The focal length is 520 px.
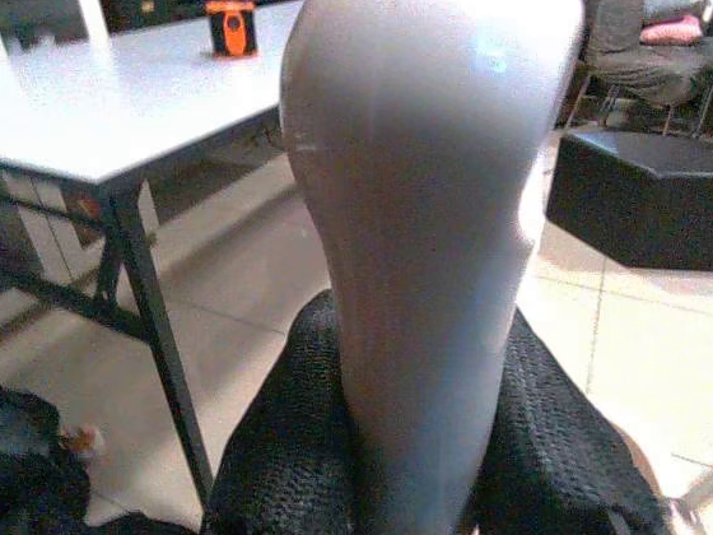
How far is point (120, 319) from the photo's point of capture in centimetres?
60.2

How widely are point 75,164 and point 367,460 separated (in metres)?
0.463

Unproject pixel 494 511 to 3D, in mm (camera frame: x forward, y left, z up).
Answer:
(60, -16, -29)

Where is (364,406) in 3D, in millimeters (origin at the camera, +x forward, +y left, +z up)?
(61, -1, -17)

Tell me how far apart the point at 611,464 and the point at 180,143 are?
49.7 centimetres

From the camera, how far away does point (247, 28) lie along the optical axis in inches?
33.38

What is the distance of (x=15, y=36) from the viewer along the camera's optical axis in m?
1.169

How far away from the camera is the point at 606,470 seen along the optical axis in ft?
0.179

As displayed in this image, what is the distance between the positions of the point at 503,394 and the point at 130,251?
1.632 feet

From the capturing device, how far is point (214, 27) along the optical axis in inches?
32.96

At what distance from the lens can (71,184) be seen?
42.4cm

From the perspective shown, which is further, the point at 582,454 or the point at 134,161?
the point at 134,161

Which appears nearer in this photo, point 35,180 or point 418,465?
point 418,465

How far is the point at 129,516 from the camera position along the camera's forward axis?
0.784m

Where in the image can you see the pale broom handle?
(424, 229)

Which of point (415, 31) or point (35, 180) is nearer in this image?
point (415, 31)

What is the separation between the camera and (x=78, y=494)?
82.2cm
